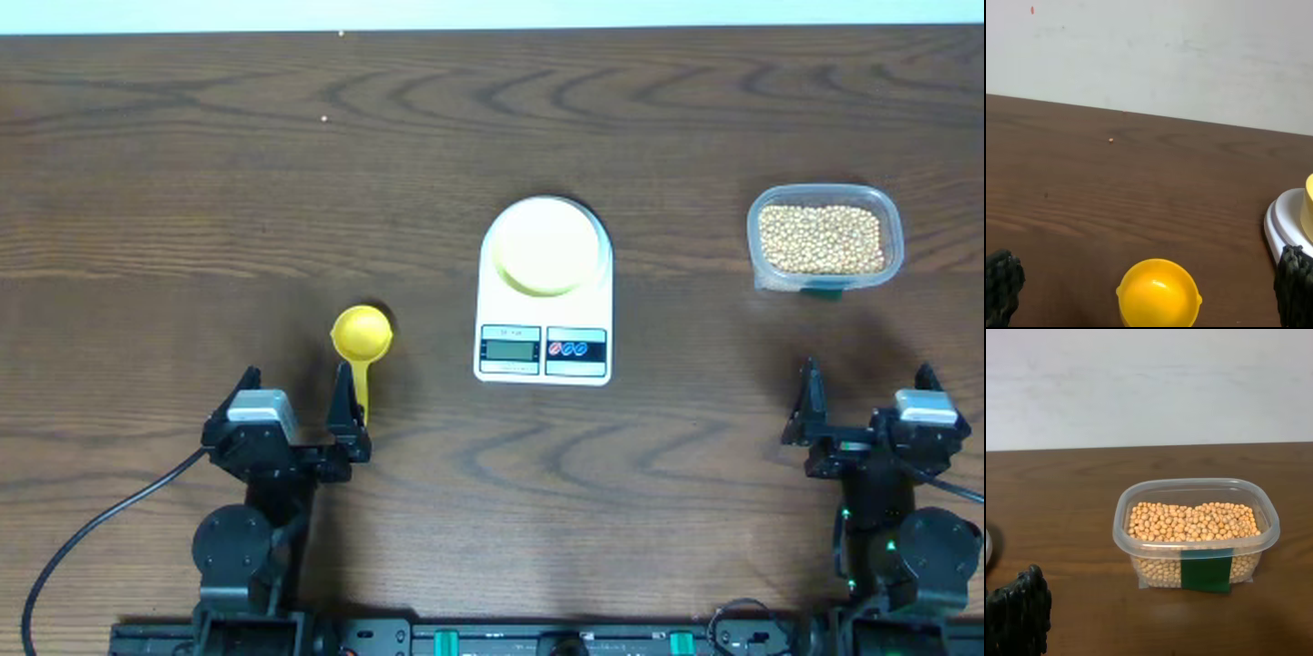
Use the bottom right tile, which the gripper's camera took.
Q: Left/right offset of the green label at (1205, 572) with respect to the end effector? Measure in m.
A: 0.015 m right or so.
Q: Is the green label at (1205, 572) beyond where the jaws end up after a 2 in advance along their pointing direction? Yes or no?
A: yes
